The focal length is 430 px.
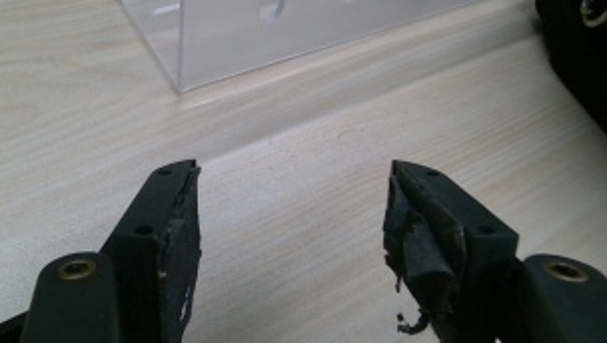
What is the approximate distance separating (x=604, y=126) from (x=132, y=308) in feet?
0.785

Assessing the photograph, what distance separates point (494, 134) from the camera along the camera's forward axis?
0.677 ft

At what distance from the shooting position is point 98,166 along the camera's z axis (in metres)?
0.145

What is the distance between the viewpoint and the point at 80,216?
13.4cm

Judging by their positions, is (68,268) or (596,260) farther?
(596,260)

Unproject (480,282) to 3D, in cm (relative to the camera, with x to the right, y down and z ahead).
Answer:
(3.0, 1.9, 7.7)

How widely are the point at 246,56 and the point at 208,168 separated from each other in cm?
5.0

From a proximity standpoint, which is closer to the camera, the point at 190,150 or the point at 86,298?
the point at 86,298

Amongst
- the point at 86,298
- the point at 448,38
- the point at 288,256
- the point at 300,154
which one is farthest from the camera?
the point at 448,38

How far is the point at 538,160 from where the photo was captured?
0.204 m

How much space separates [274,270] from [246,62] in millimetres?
87

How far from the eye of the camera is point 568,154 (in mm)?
211

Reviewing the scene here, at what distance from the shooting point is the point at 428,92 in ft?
0.689

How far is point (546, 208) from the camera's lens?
0.624 feet

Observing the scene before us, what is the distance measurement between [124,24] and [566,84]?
223 mm

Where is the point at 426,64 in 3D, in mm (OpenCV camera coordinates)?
(60, -53, 221)

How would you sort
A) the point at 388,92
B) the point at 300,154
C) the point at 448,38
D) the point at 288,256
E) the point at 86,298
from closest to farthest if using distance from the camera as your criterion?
1. the point at 86,298
2. the point at 288,256
3. the point at 300,154
4. the point at 388,92
5. the point at 448,38

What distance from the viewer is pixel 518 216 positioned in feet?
0.601

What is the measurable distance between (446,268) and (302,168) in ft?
0.304

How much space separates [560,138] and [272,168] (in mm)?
142

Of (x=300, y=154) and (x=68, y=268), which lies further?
(x=300, y=154)

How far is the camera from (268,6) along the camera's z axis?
6.50 inches

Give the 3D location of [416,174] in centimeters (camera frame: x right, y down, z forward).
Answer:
(2.4, 0.1, 9.9)
